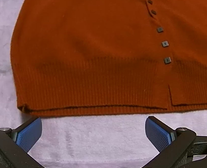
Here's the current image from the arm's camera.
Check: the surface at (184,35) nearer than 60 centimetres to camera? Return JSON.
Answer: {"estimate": true}
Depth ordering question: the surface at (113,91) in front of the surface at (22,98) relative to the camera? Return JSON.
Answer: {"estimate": false}
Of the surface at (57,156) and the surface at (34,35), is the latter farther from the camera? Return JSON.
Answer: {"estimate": true}
